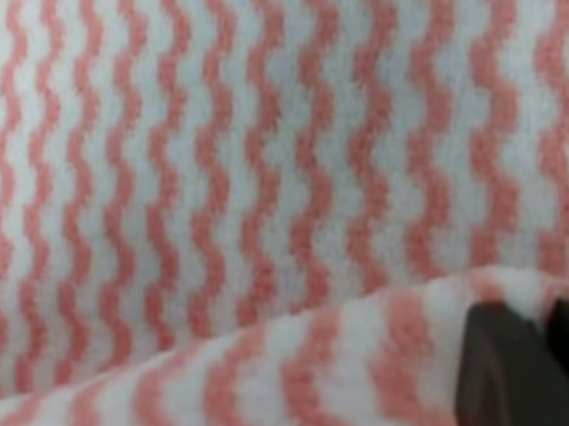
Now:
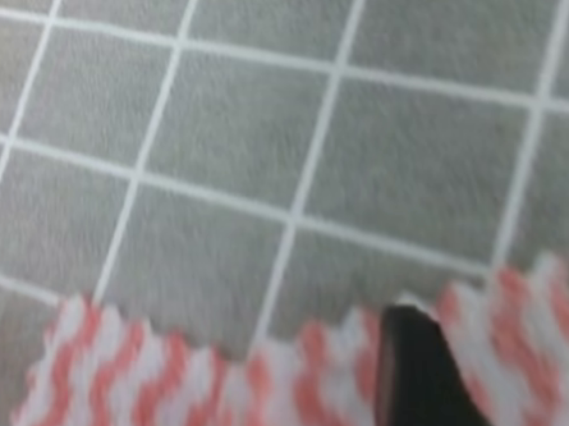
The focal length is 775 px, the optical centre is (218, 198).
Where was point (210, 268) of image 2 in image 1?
out of view
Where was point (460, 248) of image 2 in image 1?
out of view
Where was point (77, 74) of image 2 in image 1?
out of view
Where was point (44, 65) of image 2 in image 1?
out of view
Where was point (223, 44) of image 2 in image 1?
out of view
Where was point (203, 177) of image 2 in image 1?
out of view
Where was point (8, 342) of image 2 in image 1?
out of view
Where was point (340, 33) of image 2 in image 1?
out of view
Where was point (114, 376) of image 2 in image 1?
out of view
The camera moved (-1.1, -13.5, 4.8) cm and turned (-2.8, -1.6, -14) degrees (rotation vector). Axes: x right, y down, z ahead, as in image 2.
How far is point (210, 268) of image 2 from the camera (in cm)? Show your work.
In image 1: out of view, so can't triangulate
Depth ≈ 19.6 cm
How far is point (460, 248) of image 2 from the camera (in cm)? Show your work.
In image 1: out of view, so can't triangulate
Depth ≈ 17.2 cm
